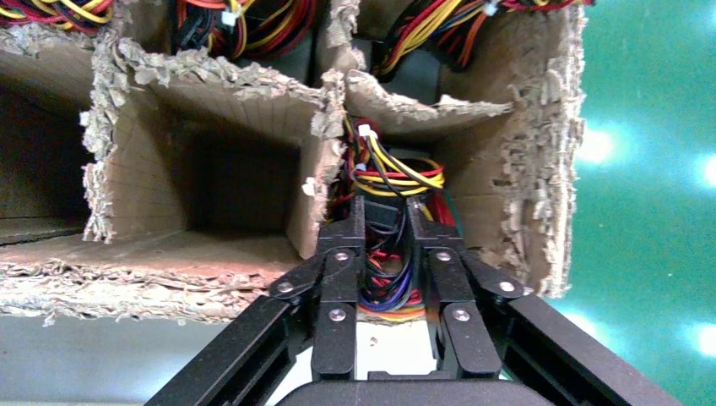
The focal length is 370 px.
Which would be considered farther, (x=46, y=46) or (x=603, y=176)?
(x=603, y=176)

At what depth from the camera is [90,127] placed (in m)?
0.146

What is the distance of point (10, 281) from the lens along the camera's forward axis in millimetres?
121

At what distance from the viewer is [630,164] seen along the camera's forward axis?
4.500ft

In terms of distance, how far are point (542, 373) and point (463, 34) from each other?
18.6 cm

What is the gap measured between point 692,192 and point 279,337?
1881 millimetres

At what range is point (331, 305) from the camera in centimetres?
9.1

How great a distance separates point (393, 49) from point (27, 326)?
0.440 metres

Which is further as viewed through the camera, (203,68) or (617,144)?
(617,144)

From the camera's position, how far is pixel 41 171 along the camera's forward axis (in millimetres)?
266

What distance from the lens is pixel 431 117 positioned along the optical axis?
0.185 m

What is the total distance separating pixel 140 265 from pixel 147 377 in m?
0.324

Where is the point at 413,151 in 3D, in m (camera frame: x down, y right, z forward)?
(-0.039, 0.038, 0.263)

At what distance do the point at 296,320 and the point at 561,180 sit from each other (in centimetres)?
13.4

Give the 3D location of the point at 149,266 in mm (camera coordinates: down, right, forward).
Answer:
(23, -81, 140)

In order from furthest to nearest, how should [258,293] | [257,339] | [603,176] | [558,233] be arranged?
[603,176]
[558,233]
[258,293]
[257,339]

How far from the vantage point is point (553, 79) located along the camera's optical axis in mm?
168

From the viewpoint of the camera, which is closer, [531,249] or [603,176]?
[531,249]

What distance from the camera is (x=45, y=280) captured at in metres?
0.124

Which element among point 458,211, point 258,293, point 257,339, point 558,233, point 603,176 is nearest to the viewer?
point 257,339

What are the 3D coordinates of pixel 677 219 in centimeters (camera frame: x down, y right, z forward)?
(4.8, 123.1, 141.5)

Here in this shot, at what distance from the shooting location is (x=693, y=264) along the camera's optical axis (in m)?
1.435

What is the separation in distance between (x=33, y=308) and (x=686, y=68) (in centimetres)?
196.5
